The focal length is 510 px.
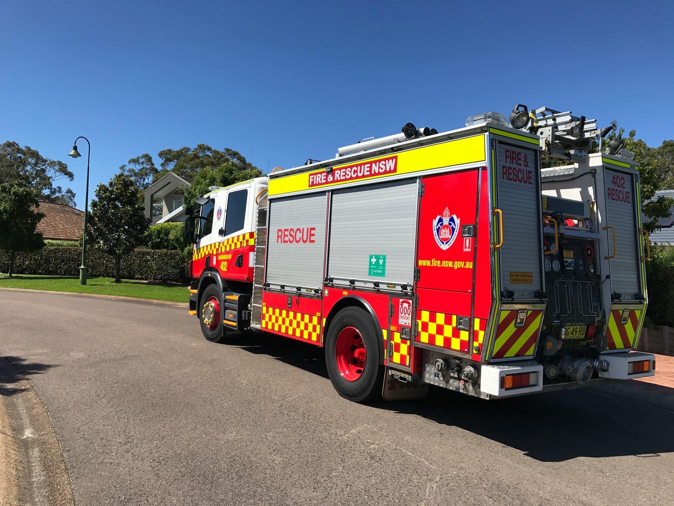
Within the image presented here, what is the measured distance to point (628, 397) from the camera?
23.0 ft

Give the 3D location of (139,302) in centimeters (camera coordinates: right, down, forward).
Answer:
(-663, 166, 1714)

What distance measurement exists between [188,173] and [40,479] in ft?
191

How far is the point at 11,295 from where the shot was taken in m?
18.2

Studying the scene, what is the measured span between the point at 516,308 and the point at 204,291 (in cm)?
677

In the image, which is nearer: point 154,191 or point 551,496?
point 551,496

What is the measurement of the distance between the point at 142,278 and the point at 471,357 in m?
25.3

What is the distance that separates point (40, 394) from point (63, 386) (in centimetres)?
34

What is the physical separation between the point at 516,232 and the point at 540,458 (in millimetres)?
2064

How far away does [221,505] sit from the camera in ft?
11.7

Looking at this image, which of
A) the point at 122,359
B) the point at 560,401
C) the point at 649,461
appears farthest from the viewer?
the point at 122,359

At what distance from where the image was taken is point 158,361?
7945 mm

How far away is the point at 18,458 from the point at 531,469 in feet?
14.3

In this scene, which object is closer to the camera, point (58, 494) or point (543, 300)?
point (58, 494)

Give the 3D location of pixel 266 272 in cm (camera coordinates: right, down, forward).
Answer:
(-109, 31, 796)

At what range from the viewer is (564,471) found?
4.34 metres

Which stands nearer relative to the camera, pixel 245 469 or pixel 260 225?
pixel 245 469

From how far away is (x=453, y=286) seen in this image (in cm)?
489

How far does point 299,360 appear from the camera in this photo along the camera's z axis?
8.48m

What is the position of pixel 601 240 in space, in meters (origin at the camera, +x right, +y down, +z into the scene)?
(2.96, -0.14, 5.74)

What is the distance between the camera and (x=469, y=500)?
3727mm

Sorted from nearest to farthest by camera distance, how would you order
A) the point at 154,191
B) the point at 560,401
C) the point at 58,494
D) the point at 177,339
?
the point at 58,494 < the point at 560,401 < the point at 177,339 < the point at 154,191

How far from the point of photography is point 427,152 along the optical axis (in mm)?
5320
